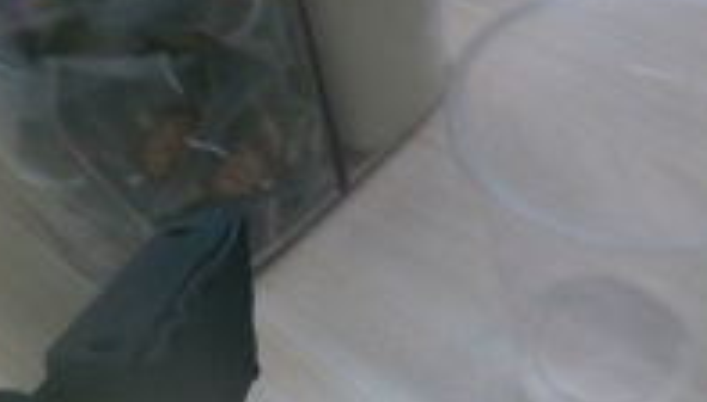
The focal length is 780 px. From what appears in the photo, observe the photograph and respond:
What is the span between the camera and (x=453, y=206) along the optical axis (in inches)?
10.01

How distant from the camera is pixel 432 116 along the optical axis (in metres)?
0.283

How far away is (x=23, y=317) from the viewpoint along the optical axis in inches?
9.92

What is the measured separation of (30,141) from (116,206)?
2.6cm

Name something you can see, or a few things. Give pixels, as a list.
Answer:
- clear plastic cup (637, 199)

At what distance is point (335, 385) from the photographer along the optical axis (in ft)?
0.720

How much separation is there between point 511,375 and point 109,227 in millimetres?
114

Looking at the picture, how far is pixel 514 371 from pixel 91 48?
134 millimetres

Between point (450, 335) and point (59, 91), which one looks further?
point (450, 335)

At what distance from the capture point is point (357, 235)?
25.3 cm

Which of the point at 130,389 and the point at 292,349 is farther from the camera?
the point at 292,349

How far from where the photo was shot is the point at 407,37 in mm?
247

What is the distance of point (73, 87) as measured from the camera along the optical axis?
178mm

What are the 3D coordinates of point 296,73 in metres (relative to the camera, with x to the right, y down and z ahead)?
(-0.015, -0.035, 0.218)

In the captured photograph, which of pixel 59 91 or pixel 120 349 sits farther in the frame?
pixel 59 91

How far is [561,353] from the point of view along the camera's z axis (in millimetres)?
184

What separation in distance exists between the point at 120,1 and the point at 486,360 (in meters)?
0.131

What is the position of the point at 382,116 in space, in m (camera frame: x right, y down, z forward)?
(0.010, -0.028, 0.258)
